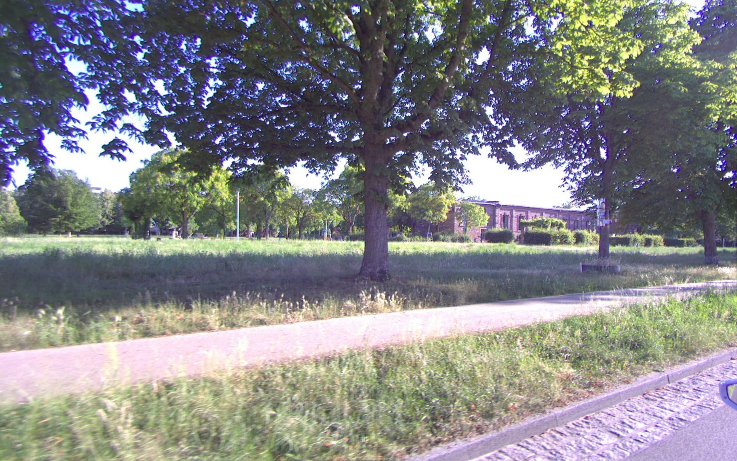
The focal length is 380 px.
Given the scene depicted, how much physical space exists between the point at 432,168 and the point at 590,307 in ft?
13.8

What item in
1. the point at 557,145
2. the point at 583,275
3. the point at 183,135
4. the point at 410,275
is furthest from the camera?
the point at 557,145

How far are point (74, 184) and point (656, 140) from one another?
78.7 meters

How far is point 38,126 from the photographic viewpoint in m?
7.74

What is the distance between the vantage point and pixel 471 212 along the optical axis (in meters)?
54.0

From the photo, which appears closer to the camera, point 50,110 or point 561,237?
point 50,110

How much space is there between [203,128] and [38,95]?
3068 mm

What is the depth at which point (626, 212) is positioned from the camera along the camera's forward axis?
2238 cm

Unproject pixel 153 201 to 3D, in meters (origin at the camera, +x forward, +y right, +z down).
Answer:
(35.93, -20.69, -2.85)

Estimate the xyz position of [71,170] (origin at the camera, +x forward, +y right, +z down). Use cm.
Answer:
(6398, -5079, -1019)

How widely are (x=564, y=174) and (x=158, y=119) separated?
1443 cm

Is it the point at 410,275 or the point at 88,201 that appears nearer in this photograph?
the point at 410,275

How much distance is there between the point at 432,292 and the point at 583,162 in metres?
10.0

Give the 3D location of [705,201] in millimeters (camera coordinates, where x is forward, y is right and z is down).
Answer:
(17821, 15745, -1419)

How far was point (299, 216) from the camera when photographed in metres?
58.5

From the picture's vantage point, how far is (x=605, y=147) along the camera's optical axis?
13.9 m

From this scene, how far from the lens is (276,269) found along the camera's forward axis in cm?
919

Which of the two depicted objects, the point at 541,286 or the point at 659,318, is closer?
the point at 659,318

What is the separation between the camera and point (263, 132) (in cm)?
884

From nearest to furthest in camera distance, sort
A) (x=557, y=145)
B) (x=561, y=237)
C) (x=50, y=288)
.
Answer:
(x=50, y=288)
(x=557, y=145)
(x=561, y=237)

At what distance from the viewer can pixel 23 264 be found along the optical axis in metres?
8.32

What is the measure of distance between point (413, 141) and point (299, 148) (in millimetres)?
3122

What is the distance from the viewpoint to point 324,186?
46.4 metres
